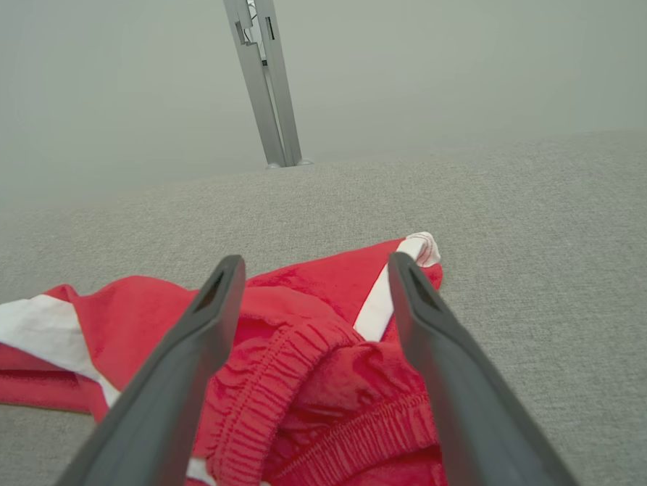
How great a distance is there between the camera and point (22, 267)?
1.088 ft

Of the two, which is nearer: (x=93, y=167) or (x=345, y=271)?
(x=345, y=271)

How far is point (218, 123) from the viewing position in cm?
69.4

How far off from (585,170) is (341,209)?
0.23 m

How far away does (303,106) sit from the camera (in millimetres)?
668

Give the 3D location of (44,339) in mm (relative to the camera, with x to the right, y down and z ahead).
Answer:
(-144, 50, 175)

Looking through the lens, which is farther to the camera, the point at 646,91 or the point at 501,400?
the point at 646,91

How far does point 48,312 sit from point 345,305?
6.41 inches

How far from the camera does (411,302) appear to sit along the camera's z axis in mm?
90

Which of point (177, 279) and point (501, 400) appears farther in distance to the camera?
point (177, 279)

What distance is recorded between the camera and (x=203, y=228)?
338 millimetres

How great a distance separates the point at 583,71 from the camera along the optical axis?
60.2 centimetres

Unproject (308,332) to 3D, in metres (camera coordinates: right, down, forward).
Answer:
(-0.006, 0.034, 0.137)

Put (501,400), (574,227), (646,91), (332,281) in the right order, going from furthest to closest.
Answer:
(646,91), (574,227), (332,281), (501,400)

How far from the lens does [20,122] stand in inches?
27.89

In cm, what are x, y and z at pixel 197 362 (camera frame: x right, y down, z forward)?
(-2.6, 2.5, 7.4)

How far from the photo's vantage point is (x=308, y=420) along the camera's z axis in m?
0.14

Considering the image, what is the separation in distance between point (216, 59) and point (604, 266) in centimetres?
63.2

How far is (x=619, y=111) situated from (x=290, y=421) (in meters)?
0.79

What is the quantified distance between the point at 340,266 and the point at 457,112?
0.54 metres

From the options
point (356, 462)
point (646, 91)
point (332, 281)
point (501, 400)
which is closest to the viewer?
point (501, 400)

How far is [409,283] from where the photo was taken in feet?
0.32

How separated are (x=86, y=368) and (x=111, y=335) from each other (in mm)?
30
